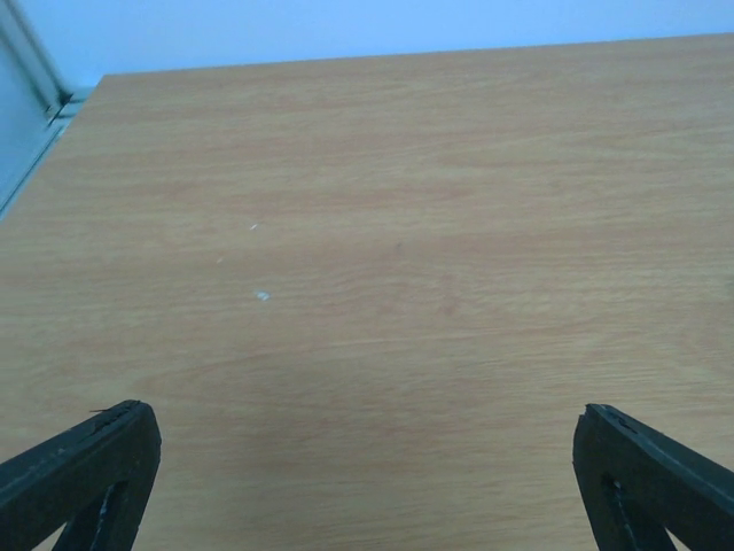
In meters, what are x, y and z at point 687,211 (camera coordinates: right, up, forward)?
(0.217, 0.040, 0.298)

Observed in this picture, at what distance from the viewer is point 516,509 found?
18.9 cm

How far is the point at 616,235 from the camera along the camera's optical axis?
287 millimetres

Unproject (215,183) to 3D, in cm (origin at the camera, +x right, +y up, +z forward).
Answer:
(-11.3, 6.8, 34.2)

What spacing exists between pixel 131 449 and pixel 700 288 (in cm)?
29.6

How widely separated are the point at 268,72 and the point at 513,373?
38.1cm

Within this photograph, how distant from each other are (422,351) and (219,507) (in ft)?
0.397

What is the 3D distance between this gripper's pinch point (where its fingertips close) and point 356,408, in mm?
130

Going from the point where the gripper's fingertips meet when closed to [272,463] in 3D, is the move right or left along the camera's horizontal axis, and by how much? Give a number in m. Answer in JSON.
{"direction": "left", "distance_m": 0.043}

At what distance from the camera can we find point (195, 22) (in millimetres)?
439

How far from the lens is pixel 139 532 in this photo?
0.190 metres

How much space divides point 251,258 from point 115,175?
159 mm

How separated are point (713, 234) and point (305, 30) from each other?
39.2 cm

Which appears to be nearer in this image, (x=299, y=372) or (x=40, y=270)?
(x=299, y=372)

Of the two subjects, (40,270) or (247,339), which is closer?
(247,339)

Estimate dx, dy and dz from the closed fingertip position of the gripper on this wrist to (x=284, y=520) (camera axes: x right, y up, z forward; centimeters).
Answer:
(-3.4, -7.2, 9.5)

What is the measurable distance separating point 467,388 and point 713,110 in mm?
342

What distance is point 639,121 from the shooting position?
0.369 m

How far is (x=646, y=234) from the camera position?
28.7cm

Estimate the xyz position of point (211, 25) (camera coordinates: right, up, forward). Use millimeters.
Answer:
(-150, 244, 441)

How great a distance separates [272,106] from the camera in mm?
411

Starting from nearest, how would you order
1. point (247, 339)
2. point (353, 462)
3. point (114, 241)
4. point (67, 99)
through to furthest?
1. point (353, 462)
2. point (247, 339)
3. point (114, 241)
4. point (67, 99)

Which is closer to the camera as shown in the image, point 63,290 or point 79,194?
point 63,290

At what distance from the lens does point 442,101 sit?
0.403 m

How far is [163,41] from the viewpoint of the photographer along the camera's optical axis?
45.1 centimetres

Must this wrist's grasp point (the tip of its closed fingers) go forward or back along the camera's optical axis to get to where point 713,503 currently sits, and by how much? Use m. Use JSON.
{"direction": "back", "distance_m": 0.036}

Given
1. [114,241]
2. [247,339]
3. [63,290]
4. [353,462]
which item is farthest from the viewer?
[114,241]
